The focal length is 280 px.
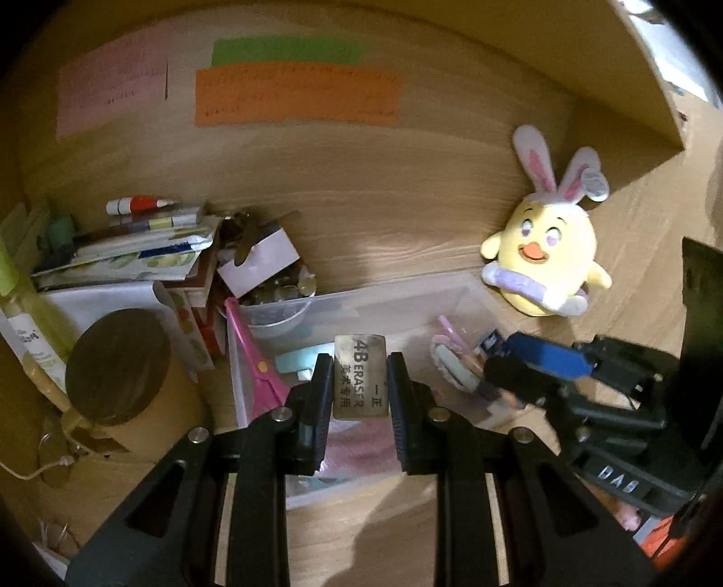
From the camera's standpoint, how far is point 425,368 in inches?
11.32

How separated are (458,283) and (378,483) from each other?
0.735 ft

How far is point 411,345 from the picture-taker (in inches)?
12.17

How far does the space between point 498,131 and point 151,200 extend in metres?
0.42

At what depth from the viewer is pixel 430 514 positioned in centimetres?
16.8

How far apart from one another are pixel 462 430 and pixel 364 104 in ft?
0.94

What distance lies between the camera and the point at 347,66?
20.4cm

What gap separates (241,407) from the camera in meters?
0.15

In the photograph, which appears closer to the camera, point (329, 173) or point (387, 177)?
point (329, 173)

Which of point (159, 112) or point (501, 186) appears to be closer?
point (159, 112)

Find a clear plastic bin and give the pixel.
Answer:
[398, 300]

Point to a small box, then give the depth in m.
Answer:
[260,263], 0.237 m

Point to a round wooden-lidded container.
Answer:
(120, 366)

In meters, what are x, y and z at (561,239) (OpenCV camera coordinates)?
(0.260, -0.069, 0.288)

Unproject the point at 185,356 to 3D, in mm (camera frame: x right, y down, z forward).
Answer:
(-155, 57, 205)

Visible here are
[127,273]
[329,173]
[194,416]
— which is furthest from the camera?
[329,173]

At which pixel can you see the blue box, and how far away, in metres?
(548, 356), 0.135 metres

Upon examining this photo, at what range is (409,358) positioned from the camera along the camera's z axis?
0.967ft

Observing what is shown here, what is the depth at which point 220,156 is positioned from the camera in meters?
0.22

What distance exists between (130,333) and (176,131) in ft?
0.62

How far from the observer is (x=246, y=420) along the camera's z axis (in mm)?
148
